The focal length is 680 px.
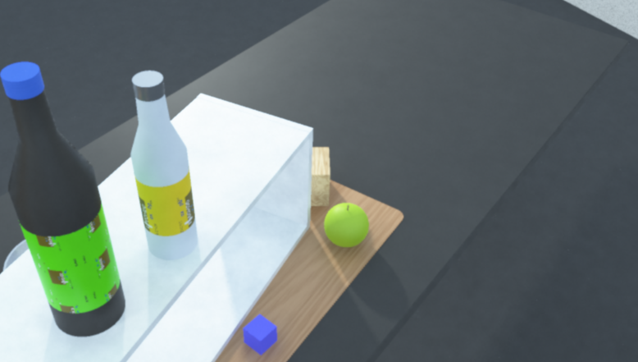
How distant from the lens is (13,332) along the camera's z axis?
0.719 metres

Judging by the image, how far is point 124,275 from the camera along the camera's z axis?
0.784m

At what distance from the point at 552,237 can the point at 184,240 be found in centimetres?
182.9

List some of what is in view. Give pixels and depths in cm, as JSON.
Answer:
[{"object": "block", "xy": [320, 176], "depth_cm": 113.6}, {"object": "cube", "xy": [260, 334], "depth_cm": 93.4}, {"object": "bottle", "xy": [161, 173], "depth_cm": 71.8}]

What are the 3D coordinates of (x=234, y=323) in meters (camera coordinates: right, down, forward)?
(-0.120, 0.202, 0.974)

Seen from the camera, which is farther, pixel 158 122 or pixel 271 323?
pixel 271 323

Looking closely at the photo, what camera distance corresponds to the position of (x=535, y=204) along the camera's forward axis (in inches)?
97.31

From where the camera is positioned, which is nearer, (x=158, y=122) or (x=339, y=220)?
(x=158, y=122)

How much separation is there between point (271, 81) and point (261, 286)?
585 millimetres

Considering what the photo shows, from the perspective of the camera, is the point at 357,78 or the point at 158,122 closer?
the point at 158,122

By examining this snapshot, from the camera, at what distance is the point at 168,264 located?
2.619 ft

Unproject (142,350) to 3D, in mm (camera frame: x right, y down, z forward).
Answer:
(-242, 231, 934)

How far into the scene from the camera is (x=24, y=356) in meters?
0.698

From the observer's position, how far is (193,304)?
0.996m

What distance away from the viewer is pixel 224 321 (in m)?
0.975

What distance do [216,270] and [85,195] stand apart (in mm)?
452

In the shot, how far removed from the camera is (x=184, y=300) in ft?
3.284

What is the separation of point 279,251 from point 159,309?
0.353 m
